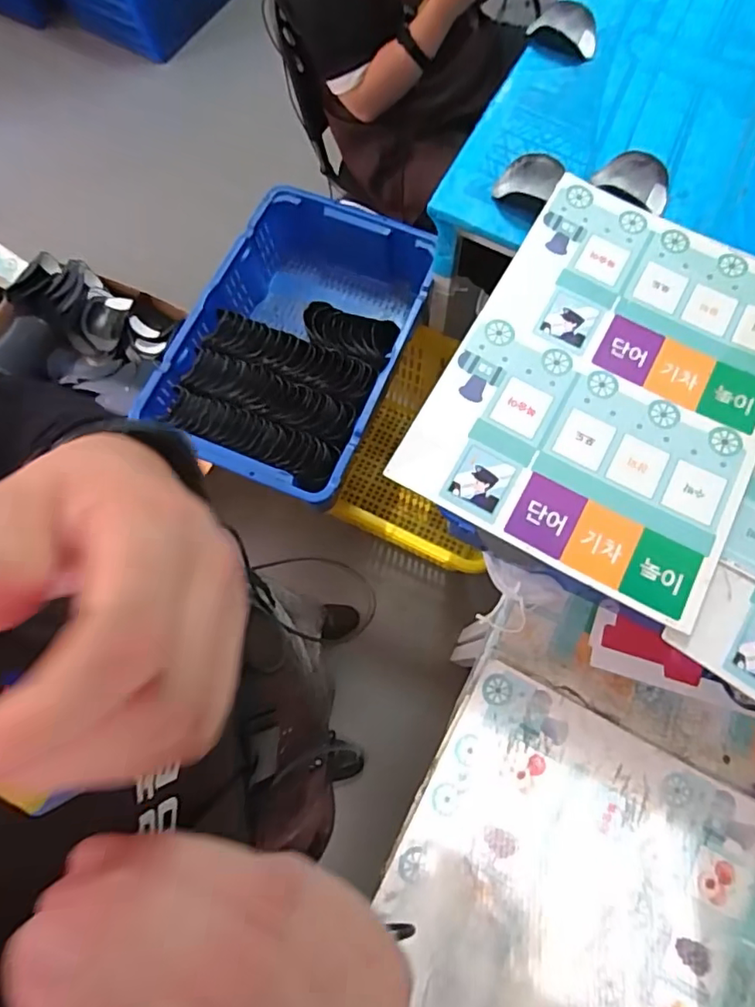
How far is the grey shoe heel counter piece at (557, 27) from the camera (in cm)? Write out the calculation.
Edge pixels: (525, 32), (596, 32)
Real size ≈ 14.4 cm
Size in the image = 596 − 525 = 71 px
Focal length ≈ 550 px
Depth = focal length × real size / size in the image = 550 × 14.4 / 71 = 111.5 cm
